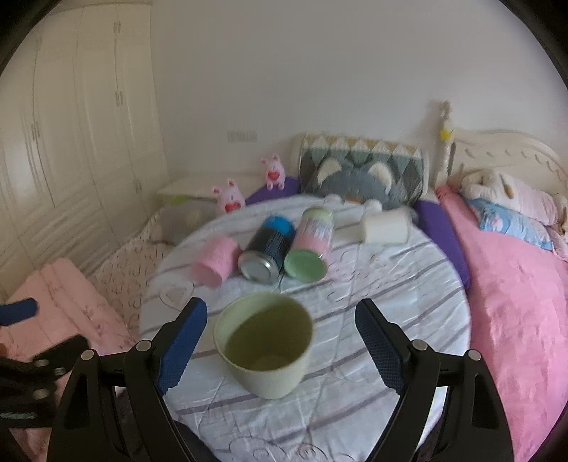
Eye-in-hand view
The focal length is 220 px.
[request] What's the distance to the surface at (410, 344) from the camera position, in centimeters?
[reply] about 6.9 centimeters
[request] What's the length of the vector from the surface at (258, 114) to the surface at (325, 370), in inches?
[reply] about 57.8 inches
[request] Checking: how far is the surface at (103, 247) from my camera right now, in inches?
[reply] about 55.9 inches
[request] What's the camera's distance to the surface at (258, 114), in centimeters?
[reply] about 127.0 centimeters
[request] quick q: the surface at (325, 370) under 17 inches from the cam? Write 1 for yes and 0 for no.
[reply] 1
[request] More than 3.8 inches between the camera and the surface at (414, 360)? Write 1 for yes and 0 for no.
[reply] 0
